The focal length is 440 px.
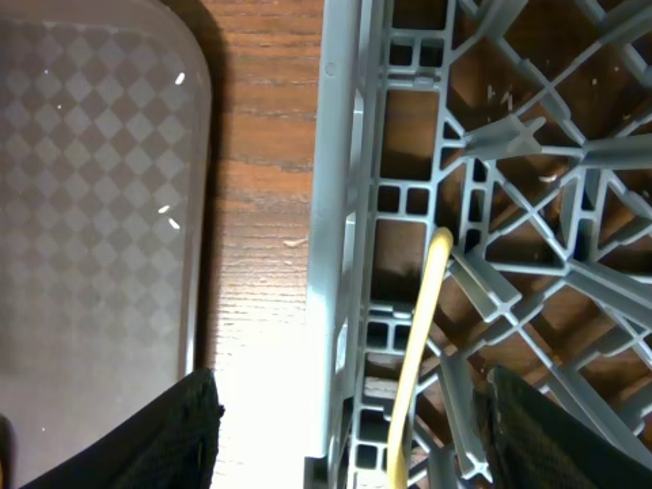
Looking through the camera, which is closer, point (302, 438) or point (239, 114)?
point (302, 438)

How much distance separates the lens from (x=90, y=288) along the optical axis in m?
0.254

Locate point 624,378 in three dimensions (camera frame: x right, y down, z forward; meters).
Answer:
(0.153, 0.069, 0.220)

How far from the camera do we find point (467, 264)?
17.4cm

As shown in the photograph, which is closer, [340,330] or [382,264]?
[340,330]

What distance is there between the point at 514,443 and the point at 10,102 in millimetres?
287

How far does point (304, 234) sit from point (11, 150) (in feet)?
0.558

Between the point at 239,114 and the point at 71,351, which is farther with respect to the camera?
the point at 71,351

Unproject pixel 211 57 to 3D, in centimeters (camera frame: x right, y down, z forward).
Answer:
(-5.8, -9.6, 22.7)

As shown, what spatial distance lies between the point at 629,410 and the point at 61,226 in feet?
1.028

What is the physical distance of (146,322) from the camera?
25.2cm

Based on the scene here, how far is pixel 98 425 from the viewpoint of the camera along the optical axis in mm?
267

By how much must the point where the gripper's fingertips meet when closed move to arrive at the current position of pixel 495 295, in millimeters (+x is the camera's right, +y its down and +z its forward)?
(50, -18, 42)

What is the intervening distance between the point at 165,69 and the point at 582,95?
0.206 metres

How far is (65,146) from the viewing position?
243 mm

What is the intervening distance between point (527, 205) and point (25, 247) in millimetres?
269

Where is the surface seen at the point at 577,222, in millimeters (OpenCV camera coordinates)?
(116, -10, 198)

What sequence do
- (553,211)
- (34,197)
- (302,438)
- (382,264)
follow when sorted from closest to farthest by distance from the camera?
(302,438), (553,211), (382,264), (34,197)

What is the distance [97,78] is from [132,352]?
151mm

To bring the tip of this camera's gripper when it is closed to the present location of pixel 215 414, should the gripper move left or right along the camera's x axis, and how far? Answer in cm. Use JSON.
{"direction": "left", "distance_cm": 2.7}

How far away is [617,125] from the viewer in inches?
7.88

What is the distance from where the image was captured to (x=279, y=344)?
9.68 inches

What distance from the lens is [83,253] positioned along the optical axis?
251mm

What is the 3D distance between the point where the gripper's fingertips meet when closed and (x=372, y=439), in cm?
14.9

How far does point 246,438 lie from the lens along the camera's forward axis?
0.258m

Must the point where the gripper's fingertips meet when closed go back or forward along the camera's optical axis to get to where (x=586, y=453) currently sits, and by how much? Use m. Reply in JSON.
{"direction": "back", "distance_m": 0.037}

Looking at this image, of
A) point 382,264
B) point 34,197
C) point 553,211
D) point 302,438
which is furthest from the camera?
point 34,197
